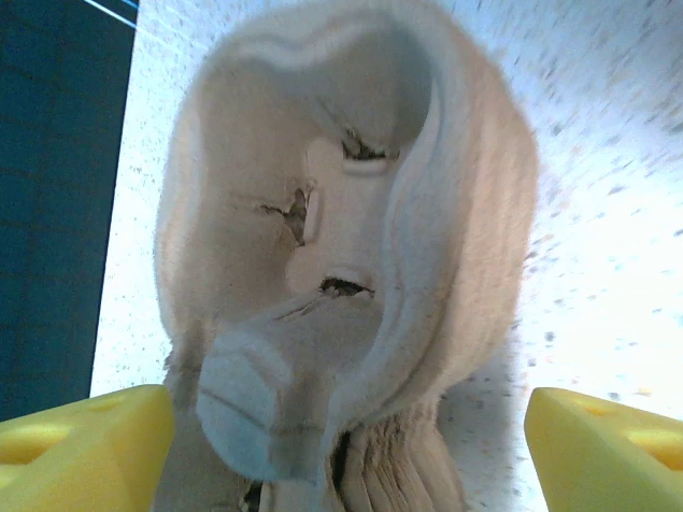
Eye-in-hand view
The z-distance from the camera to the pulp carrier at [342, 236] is 14 centimetres.
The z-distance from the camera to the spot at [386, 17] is 9 centimetres.
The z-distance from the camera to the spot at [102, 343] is 34 centimetres.
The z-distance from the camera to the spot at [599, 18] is 15 centimetres.
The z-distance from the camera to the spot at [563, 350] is 15 centimetres.
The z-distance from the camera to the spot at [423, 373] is 9 centimetres.
